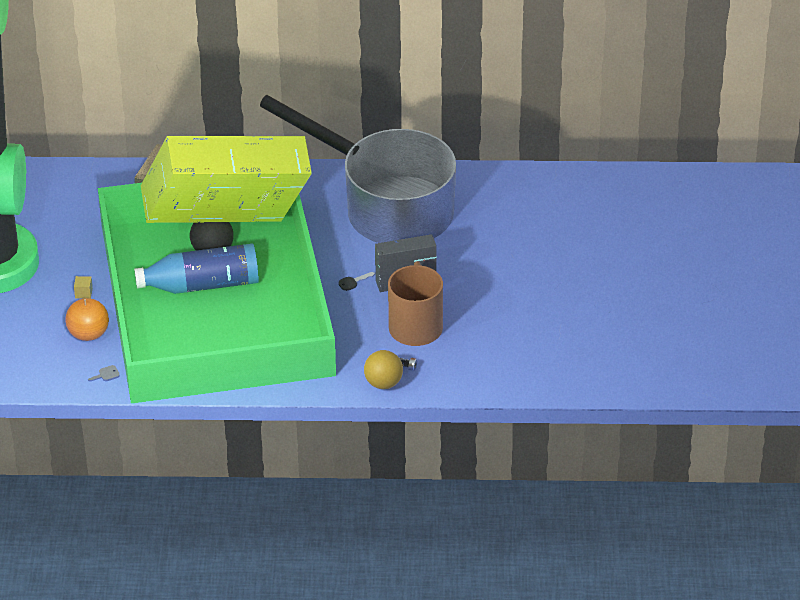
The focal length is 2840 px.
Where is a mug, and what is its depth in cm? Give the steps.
Position in the image: (415, 305)
Endpoints: (415, 262), (415, 345)
Apparent size = 345 - 262 = 83 px
Physical size: about 12.2 cm
Distance = focal length * physical size / apparent size = 2840 * 12.2 / 83 = 417.4 cm
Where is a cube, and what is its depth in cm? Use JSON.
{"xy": [83, 287], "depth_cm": 424.5}
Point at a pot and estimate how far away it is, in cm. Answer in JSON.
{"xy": [389, 178], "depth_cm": 445.5}
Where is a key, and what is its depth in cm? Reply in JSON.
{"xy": [106, 374], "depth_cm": 413.3}
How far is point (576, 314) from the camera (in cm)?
422.5
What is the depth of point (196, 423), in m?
5.20
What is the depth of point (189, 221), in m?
4.26
